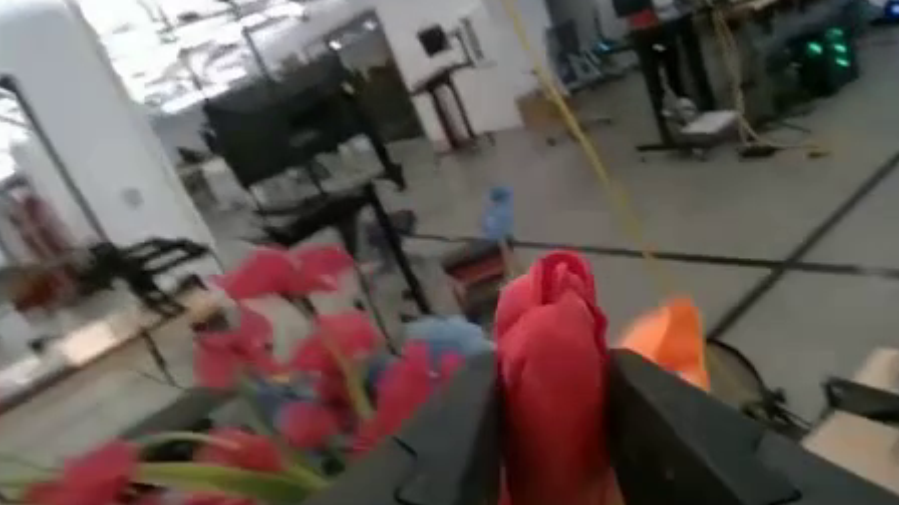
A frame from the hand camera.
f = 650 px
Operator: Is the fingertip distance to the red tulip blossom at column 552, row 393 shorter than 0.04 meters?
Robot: Yes
